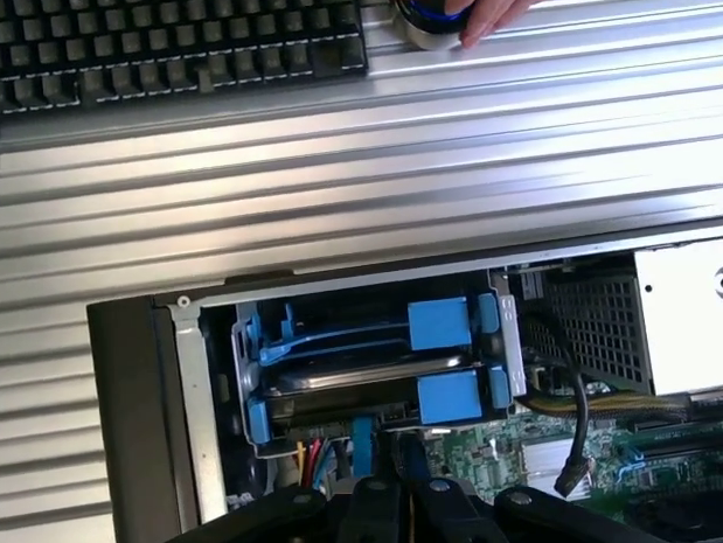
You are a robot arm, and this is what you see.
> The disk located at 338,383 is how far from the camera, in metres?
Approx. 0.204 m
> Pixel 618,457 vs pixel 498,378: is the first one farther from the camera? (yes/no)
Yes
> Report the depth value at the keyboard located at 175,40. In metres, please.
Approx. 0.328 m
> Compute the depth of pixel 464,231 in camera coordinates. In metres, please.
Approx. 0.365 m
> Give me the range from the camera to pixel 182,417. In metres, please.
Approx. 0.182 m
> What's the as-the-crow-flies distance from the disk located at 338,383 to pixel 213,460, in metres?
Approx. 0.060 m
